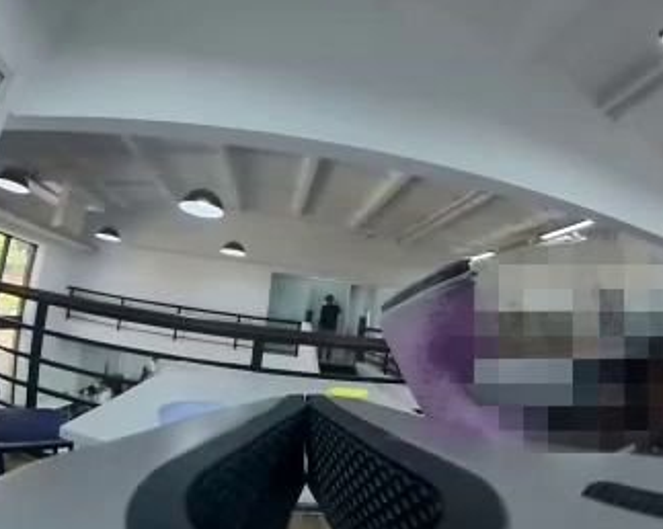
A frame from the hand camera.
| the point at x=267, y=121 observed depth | 1.8 metres |
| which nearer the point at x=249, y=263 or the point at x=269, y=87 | the point at x=269, y=87 |
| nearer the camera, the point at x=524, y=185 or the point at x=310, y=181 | the point at x=524, y=185 |
